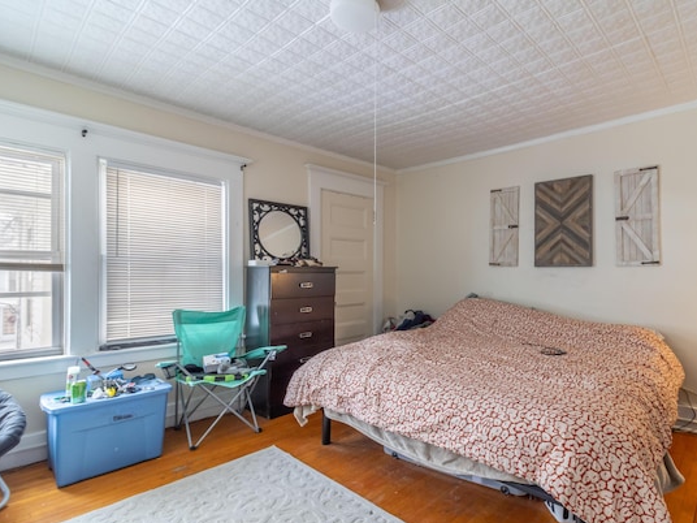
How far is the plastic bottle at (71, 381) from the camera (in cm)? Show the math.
Endpoints: (75, 365), (71, 399)
True size ≈ 20.4 cm
Size in pixels = √((75 − 71)² + (399 − 365)²) = 34 px
Focal length ≈ 380 px
Depth = focal length × true size / size in pixels = 380 × 20.4 / 34 = 228.0 cm
